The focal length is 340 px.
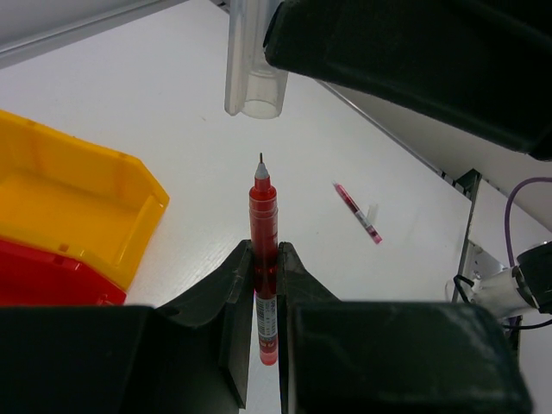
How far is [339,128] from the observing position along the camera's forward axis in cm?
63.2

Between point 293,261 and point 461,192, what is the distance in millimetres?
699

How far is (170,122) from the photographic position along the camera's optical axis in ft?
1.59

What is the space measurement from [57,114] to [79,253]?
243mm

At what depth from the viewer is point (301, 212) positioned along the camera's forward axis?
0.49 meters

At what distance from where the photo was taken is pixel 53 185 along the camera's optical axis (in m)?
0.37

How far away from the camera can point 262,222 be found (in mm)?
117

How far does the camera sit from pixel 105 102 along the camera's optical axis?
460 mm

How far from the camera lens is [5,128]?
0.32m

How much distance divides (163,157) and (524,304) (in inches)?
21.32

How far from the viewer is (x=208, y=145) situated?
491 mm

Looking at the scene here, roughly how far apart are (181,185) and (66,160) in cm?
13.2

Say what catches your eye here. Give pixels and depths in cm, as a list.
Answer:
- red pen [264, 216]: 11.6 cm

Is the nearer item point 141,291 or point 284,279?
point 284,279

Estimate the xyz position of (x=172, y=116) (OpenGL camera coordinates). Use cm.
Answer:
(-15.5, 13.9, -49.2)

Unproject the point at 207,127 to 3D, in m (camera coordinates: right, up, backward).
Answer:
(-0.107, 0.127, -0.508)

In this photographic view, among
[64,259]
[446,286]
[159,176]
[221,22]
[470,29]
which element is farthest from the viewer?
[221,22]
